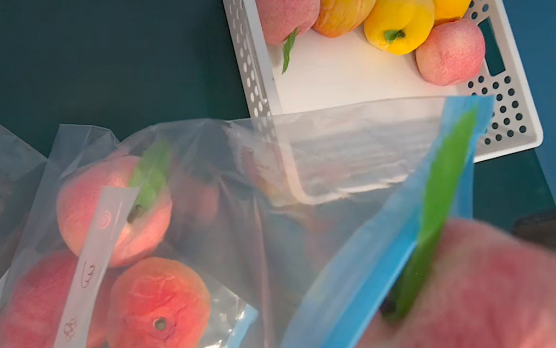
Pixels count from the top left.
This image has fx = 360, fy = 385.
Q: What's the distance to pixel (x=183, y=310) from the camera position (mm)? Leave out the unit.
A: 227
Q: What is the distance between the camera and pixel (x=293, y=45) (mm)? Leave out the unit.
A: 403
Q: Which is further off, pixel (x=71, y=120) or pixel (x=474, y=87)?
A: pixel (x=474, y=87)
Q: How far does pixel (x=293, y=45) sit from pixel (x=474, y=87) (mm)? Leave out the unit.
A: 257
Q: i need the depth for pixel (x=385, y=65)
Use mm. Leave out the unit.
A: 449
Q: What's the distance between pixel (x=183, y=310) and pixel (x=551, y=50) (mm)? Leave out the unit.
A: 579
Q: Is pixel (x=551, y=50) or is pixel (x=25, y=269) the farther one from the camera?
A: pixel (x=551, y=50)
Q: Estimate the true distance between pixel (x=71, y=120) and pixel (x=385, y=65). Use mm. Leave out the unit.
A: 349
